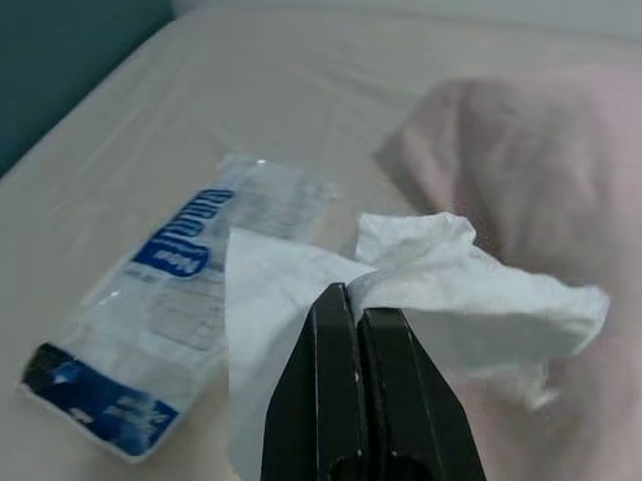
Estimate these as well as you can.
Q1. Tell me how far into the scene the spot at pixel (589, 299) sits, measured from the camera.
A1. 0.111 m.

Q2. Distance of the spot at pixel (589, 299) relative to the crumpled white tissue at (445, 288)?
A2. 0.034 m.

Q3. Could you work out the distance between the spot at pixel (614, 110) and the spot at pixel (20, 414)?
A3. 0.527 m.

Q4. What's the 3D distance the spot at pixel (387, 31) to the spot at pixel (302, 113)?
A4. 0.265 m.

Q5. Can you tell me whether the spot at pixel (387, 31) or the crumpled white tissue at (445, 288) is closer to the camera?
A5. The crumpled white tissue at (445, 288).

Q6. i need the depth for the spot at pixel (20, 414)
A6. 0.415 m.

